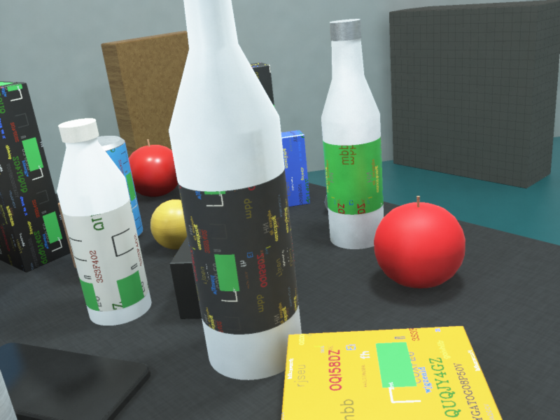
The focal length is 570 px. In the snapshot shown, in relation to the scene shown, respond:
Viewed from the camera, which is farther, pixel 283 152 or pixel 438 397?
pixel 283 152

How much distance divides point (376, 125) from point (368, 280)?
15.4 centimetres

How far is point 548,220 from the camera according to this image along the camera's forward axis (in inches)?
96.54

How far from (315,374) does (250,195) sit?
0.125 meters

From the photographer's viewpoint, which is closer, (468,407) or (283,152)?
(468,407)

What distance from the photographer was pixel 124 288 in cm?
50.8

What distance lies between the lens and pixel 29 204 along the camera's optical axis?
627 millimetres

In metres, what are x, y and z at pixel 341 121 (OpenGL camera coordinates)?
(0.061, 0.087, -0.561)

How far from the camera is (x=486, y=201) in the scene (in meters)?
2.713

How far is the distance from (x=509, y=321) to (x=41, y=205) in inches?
19.48

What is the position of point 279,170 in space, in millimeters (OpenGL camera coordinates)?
(0, 27, -389)

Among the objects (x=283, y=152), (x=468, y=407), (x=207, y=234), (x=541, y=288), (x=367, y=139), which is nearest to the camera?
(x=468, y=407)

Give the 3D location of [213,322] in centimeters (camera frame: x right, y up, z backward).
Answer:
(-4.8, -8.2, -41.6)

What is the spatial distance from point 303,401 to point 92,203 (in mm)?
244

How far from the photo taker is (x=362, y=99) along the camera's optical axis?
0.560 meters

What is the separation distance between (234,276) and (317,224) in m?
0.301

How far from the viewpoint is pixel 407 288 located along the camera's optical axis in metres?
0.525

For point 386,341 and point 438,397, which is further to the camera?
point 386,341

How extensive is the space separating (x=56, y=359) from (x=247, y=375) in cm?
16.1

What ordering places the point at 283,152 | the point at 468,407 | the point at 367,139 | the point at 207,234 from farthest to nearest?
the point at 283,152 → the point at 367,139 → the point at 207,234 → the point at 468,407

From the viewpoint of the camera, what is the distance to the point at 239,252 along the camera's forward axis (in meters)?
0.386

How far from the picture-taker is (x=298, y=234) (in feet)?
2.164

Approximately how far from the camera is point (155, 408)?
1.332ft
